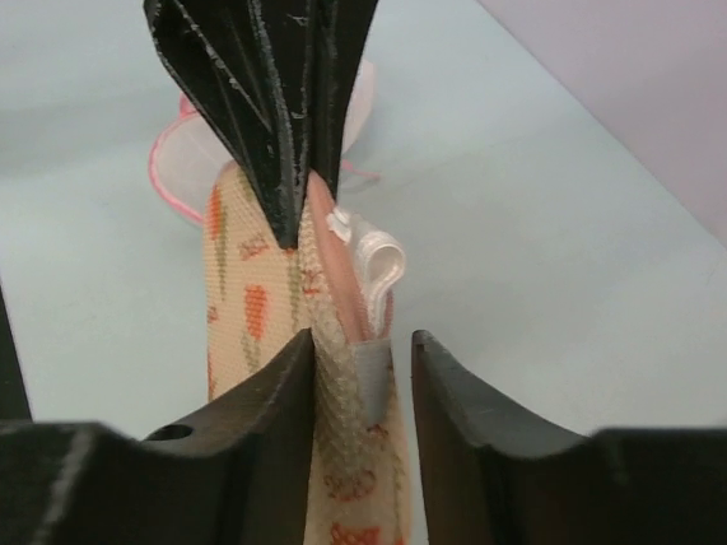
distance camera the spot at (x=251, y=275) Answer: Roughly 179 millimetres.
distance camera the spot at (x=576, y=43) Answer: Roughly 661 millimetres.
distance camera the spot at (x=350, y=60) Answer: Roughly 142 millimetres.
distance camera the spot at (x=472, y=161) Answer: Roughly 581 millimetres.
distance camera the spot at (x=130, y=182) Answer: Roughly 486 millimetres.
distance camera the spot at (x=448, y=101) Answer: Roughly 634 millimetres.
